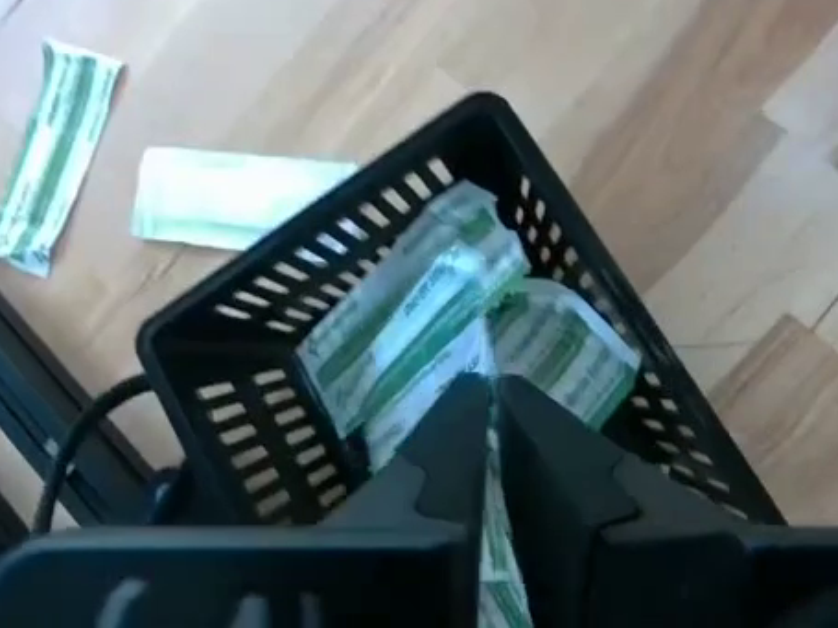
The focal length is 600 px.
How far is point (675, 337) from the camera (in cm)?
18.3
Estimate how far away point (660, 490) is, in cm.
6.5
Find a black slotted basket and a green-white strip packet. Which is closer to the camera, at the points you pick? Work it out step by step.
Black slotted basket: at (277, 468), depth ≈ 17.5 cm
Green-white strip packet: at (69, 120), depth ≈ 23.6 cm
Comparison: 17.5 < 23.6
Answer: black slotted basket
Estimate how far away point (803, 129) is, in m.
0.178
